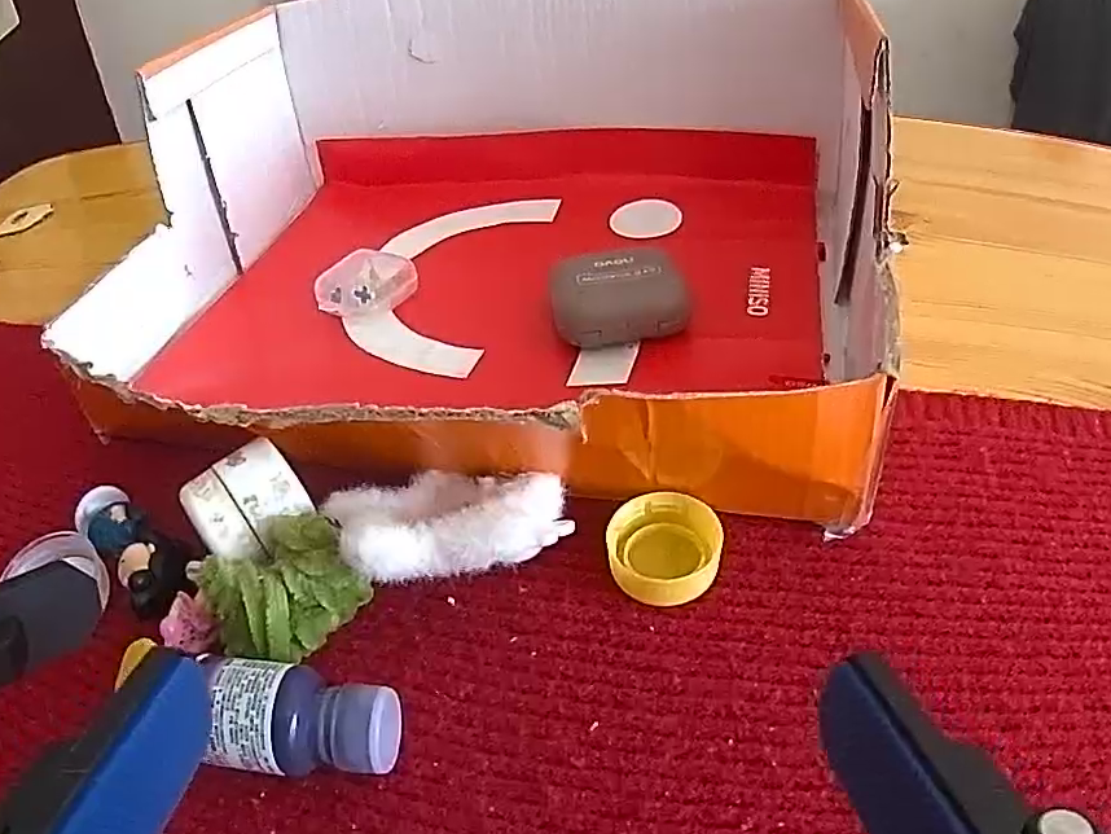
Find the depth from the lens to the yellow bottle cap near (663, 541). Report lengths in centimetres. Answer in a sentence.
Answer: Seen from the camera, the yellow bottle cap near (663, 541) lies at a depth of 21.5cm.
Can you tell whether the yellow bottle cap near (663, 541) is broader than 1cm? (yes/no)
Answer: yes
